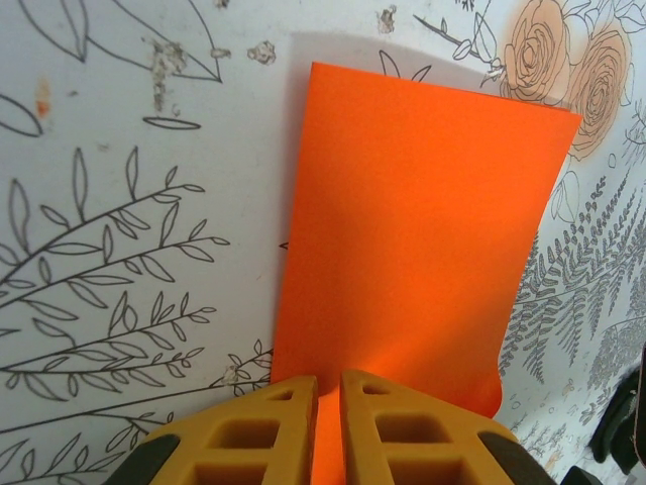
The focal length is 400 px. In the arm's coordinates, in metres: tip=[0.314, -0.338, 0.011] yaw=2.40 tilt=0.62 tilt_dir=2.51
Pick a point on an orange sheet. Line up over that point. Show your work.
Orange sheet: pixel (425, 181)
Where the gripper would land: (323, 387)
Offset right in the picture ≈ 0.027 m
Offset up in the picture ≈ 0.046 m
Picture right, in the arm's axes = (cos(yaw), sin(yaw)) = (cos(2.40), sin(2.40)) = (-0.737, 0.675)
Picture up, in the arm's axes = (-sin(yaw), cos(yaw)) = (-0.675, -0.737)
Move = offset right × picture right + offset up × picture up = 0.027 × (-0.737, 0.675) + 0.046 × (-0.675, -0.737) = (-0.051, -0.016) m
New position = tip + move = (0.314, -0.338) + (-0.051, -0.016) = (0.263, -0.354) m
Distance to move = √((-0.051)² + (-0.016)²) = 0.053 m
Already lined up (within 0.02 m)? 0.053 ≥ 0.02, so no
